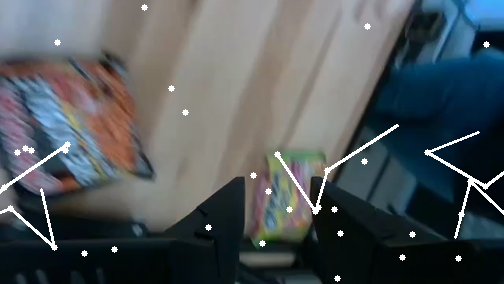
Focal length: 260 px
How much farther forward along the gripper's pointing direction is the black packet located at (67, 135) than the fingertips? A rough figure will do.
about 11 centimetres

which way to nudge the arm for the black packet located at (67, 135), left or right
left

